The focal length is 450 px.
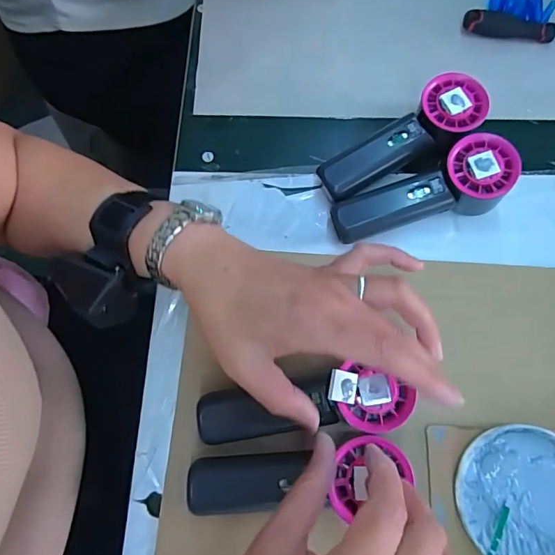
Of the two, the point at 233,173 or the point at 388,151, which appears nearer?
the point at 388,151

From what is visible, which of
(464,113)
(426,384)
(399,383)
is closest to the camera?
(426,384)

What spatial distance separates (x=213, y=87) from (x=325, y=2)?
155 mm

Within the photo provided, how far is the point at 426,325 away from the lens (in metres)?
0.269

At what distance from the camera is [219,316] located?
0.890 feet

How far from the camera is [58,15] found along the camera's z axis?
1.717 ft

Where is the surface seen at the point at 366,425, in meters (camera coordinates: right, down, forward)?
(0.062, 0.102, 0.311)

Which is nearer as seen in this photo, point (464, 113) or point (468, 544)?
point (468, 544)

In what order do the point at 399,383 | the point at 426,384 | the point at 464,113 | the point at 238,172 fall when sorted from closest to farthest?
the point at 426,384 → the point at 399,383 → the point at 464,113 → the point at 238,172

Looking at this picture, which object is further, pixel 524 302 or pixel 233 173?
pixel 233 173

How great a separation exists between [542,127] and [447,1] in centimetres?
17.1

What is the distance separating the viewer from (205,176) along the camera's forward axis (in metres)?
0.418

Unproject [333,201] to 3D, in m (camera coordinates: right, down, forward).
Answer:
(0.050, -0.068, 0.389)

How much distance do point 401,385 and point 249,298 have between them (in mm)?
136

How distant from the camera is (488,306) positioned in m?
0.369

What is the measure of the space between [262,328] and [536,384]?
0.247m

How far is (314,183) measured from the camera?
41.0cm

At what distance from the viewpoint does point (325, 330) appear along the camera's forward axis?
25.2cm

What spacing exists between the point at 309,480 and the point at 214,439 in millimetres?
101

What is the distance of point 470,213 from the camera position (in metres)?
0.390

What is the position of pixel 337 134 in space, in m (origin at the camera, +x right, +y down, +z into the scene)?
(0.058, -0.138, 0.420)

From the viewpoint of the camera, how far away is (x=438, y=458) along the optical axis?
13.60 inches

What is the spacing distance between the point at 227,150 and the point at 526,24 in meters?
0.327
